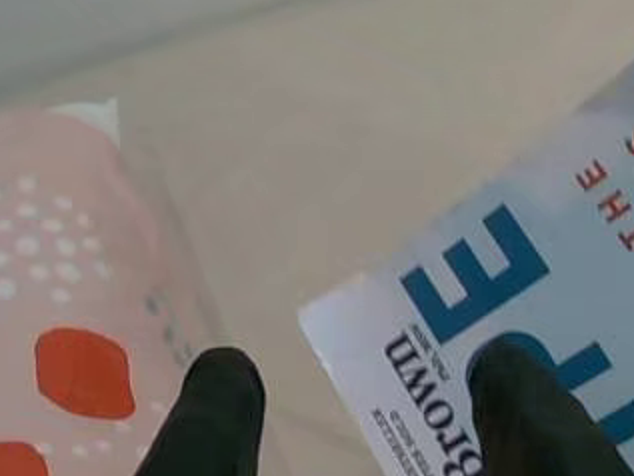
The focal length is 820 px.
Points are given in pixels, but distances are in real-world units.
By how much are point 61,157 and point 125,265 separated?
10.5 cm

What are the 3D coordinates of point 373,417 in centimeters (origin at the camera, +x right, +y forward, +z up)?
(1.5, 21.8, -4.8)

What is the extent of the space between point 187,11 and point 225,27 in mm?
44

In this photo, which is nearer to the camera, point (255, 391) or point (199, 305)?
point (255, 391)

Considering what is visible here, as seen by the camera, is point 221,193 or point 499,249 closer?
point 499,249

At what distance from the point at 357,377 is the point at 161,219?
1.577 ft

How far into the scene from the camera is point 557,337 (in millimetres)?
204

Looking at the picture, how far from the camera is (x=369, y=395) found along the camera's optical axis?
0.218m

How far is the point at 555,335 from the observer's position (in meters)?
0.205

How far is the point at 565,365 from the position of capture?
20.2 centimetres

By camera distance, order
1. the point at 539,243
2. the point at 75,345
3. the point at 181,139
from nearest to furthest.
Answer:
the point at 539,243 → the point at 75,345 → the point at 181,139

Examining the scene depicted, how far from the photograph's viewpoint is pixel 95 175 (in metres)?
0.574

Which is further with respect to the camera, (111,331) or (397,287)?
(111,331)

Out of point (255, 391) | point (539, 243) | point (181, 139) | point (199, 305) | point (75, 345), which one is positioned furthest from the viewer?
point (181, 139)

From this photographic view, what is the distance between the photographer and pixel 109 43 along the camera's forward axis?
0.870m

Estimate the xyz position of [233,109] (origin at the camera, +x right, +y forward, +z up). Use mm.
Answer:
(-79, 768, 121)

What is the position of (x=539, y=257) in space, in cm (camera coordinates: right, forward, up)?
(5.7, 21.0, -0.5)

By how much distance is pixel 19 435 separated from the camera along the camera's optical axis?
38.0cm

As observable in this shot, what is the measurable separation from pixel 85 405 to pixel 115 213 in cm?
18.0

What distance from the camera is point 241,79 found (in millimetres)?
800

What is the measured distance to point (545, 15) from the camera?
31.18 inches

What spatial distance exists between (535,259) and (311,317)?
0.202 ft

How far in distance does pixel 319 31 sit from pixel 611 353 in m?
0.688
